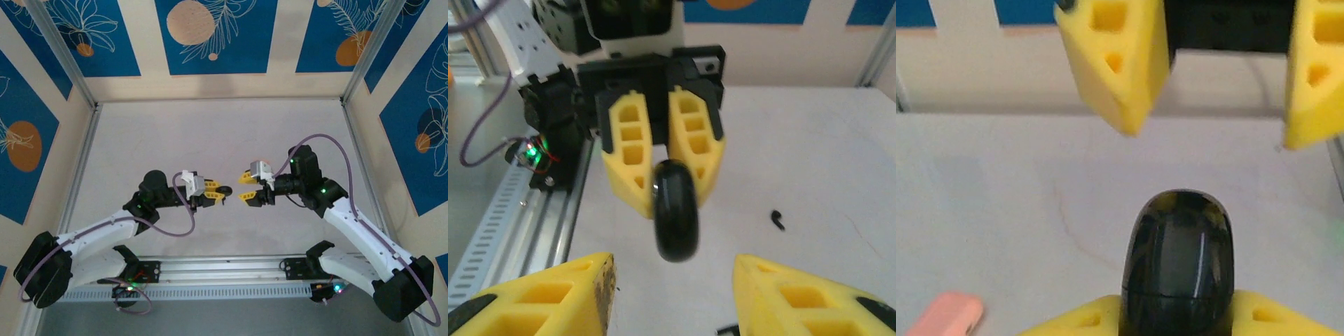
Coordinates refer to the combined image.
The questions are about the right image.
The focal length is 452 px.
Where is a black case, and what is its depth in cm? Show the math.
Location: (1176, 258)
Edge pixels: (1121, 307), (1231, 312)
Span in the image = √((1231 - 1121)² + (312 - 307)²) = 110 px
Actual span ≈ 1.8 cm
Distance = focal length · actual span / span in the image = 452 · 1.8 / 110 = 7.4 cm
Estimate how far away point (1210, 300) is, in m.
0.072
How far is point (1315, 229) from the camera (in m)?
0.450
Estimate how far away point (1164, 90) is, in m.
0.730
